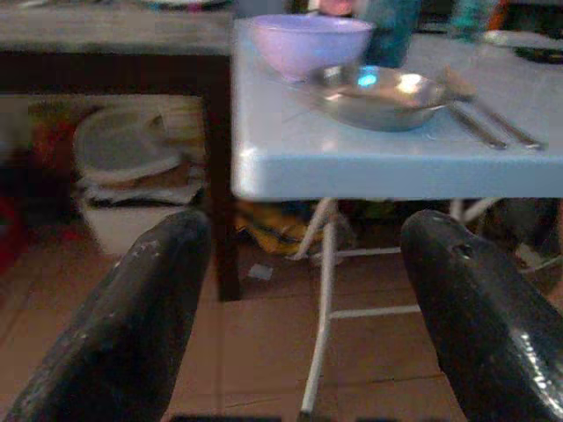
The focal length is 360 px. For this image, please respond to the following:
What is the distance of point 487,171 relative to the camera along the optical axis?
0.279 m

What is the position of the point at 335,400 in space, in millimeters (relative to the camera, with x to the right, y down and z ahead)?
(113, 426, 796)

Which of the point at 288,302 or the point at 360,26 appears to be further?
the point at 288,302

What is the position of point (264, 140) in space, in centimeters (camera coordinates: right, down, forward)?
(-1.6, -5.6, 28.4)

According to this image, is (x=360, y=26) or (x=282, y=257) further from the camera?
(x=282, y=257)

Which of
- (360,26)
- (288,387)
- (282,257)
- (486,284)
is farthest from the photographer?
(282,257)

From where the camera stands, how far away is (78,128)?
1.035 metres

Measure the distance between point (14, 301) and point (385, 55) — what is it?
104.6 centimetres

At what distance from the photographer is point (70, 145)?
1.048m

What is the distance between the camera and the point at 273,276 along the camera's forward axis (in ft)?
3.398

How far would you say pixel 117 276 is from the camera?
0.218 feet

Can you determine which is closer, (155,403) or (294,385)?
(155,403)

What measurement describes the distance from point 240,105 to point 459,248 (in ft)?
1.005

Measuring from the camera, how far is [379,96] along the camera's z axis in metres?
0.363

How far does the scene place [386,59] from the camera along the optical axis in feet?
1.423

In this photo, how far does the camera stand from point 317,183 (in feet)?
0.883

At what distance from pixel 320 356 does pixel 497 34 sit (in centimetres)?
78.3

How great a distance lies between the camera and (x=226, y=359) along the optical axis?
851 mm

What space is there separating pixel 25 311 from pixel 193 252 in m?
1.066

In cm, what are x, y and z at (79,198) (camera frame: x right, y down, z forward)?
(-55.7, -3.3, 96.4)

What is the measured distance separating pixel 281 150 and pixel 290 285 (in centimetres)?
79.0

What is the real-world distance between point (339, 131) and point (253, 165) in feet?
0.281

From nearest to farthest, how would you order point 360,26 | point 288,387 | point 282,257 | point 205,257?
point 205,257, point 360,26, point 288,387, point 282,257
